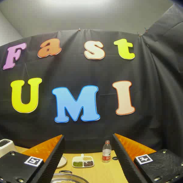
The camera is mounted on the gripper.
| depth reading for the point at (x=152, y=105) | 27.0 inches. |
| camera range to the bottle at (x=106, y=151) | 20.3 inches. |
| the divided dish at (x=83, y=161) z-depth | 20.7 inches. |
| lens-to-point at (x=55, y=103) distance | 26.6 inches. |
